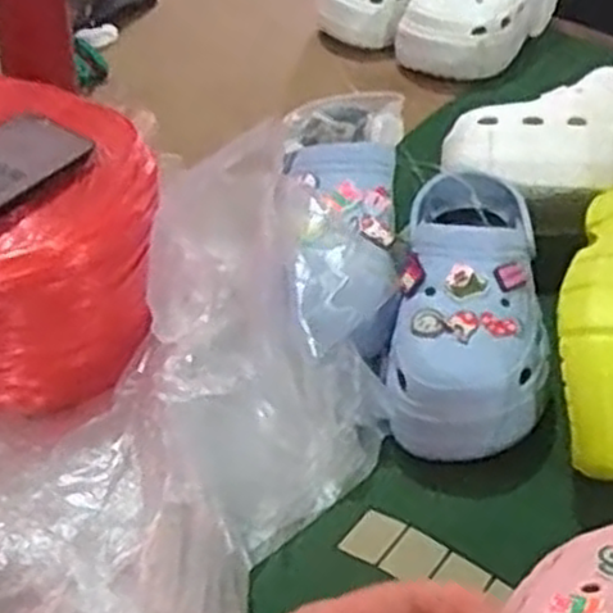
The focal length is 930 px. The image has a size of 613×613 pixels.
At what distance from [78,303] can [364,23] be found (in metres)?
0.599

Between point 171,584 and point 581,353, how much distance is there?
0.951 ft

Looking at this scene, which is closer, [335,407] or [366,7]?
[335,407]

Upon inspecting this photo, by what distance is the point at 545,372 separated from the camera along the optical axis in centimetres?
64.1

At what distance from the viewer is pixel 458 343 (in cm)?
62.1

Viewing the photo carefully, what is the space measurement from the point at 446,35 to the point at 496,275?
504 millimetres

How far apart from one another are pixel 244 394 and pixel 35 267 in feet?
0.525

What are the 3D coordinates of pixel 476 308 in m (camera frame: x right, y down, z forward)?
(0.115, 0.002, 0.636)

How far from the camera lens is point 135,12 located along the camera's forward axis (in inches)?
45.05

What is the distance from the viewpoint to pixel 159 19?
3.813 ft

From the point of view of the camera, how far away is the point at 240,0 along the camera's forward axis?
1283 millimetres

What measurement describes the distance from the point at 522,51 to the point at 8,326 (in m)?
0.768

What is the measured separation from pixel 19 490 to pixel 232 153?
27.6cm

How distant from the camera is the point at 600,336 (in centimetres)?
58.4

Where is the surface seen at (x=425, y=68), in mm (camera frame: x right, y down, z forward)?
(134, -266, 1094)

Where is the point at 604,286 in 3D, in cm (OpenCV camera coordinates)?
(19.2, -1.2, 60.7)

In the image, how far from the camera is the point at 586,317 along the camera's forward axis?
1.947 feet

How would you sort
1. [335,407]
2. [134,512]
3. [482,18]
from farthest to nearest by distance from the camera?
1. [482,18]
2. [335,407]
3. [134,512]

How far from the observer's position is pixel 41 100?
0.739m

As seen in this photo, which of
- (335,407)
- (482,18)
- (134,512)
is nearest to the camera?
(134,512)

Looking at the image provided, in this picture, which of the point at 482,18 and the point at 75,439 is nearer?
the point at 75,439

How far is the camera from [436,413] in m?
0.611

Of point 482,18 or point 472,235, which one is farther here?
point 482,18
